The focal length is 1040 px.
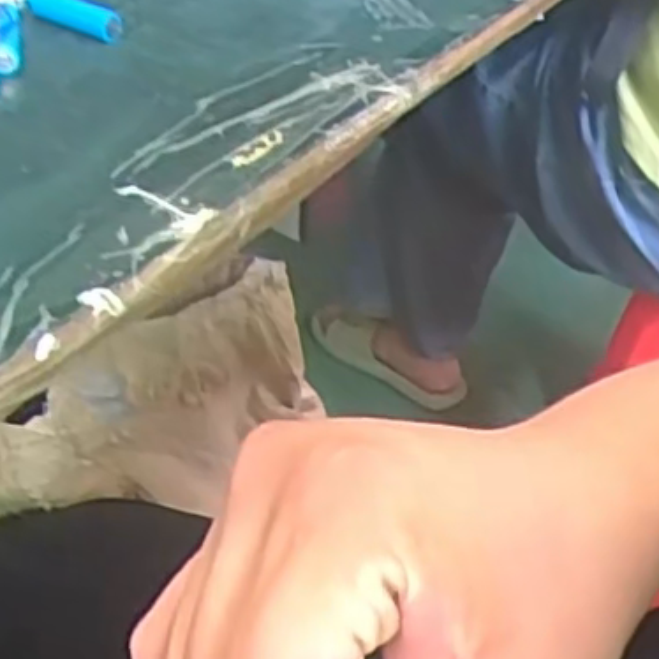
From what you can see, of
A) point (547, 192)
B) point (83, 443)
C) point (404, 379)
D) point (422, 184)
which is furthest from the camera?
point (404, 379)

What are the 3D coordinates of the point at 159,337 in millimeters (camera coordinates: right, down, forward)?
(-93, 4, 580)

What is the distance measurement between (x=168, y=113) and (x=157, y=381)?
185 mm

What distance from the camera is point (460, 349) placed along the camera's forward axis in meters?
1.403

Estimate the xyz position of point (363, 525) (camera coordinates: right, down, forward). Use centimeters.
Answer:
(0.6, 3.6, 19.3)

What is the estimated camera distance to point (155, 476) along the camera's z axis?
69.3 cm

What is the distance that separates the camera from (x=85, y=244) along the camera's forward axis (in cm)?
39.5

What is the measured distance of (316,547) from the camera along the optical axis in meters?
0.194

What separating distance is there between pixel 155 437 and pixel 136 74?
10.58 inches

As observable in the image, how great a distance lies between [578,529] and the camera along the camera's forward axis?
0.711 feet

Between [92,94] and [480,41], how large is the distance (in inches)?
8.26

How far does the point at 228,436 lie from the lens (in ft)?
2.324

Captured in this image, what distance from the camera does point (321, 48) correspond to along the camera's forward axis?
53.0 cm

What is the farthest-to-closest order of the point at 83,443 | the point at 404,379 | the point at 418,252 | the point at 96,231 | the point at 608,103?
1. the point at 404,379
2. the point at 418,252
3. the point at 608,103
4. the point at 83,443
5. the point at 96,231

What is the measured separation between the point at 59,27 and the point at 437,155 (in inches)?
21.78

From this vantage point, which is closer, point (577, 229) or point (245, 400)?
point (245, 400)

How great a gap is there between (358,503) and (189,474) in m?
0.523

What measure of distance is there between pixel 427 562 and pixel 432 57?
0.396 metres

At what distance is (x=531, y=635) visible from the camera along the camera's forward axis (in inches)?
8.09

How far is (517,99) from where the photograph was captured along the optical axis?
0.930 metres

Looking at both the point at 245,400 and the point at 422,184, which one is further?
the point at 422,184

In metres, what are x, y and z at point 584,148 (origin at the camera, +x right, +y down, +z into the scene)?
(0.207, -0.147, 0.839)

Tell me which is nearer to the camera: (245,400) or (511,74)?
(245,400)
